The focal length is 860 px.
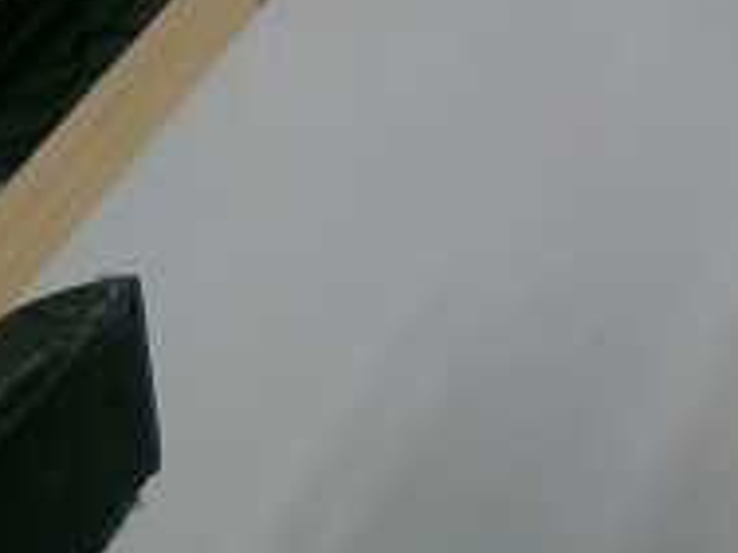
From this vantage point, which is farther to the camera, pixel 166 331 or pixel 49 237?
pixel 49 237

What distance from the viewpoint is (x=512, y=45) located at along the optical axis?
0.364m

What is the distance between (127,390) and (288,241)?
271 millimetres

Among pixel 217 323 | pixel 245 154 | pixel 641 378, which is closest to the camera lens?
pixel 641 378

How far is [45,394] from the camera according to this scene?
0.074 m

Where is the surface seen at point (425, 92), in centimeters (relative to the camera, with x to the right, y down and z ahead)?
(2.6, -8.0, 36.9)

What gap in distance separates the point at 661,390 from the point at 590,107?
125 mm

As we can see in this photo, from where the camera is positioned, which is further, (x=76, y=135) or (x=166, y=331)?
(x=76, y=135)

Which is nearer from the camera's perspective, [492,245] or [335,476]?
[335,476]

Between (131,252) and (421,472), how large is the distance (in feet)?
0.578

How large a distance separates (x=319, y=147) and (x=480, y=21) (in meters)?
0.092

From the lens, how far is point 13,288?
42.5 cm

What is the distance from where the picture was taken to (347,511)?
11.10 inches

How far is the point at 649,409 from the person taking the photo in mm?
258

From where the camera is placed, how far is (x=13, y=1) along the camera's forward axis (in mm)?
2042

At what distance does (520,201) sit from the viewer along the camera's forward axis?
12.53 inches

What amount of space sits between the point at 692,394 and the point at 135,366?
0.209 meters

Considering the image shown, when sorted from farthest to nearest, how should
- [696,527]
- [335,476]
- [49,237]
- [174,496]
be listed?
[49,237], [174,496], [335,476], [696,527]

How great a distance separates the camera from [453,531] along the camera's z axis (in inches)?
10.39

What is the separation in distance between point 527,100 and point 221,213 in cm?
13.9

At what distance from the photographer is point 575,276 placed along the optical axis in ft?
0.959

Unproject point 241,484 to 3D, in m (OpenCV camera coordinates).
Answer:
(-0.042, 0.071, 0.304)

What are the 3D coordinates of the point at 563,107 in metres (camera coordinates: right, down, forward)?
(0.078, -0.068, 0.334)
